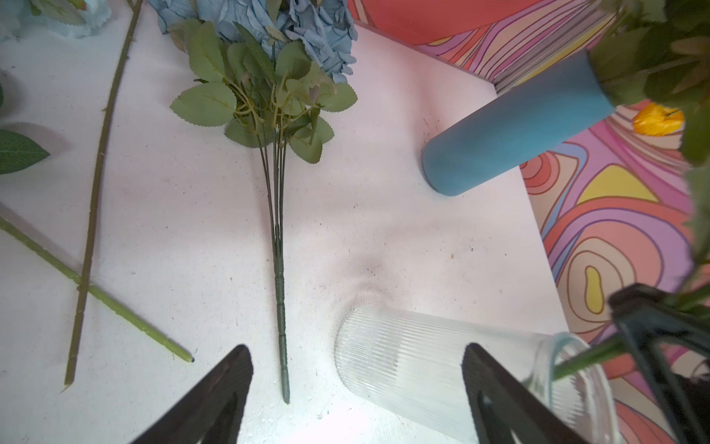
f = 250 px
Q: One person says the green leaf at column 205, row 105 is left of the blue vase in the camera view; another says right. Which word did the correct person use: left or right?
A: left
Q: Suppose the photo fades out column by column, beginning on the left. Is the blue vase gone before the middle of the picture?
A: no
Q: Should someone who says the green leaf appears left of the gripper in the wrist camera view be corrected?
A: no
